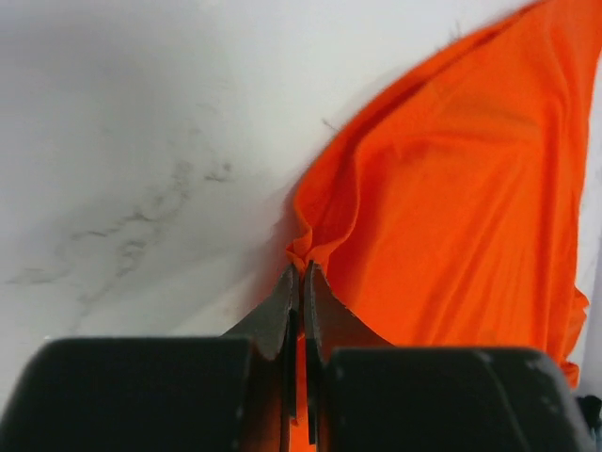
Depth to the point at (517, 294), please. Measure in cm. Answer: 35.4 cm.
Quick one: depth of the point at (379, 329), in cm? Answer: 22.7 cm.
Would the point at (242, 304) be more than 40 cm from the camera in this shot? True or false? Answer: False.
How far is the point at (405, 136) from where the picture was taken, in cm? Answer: 19.9 cm.
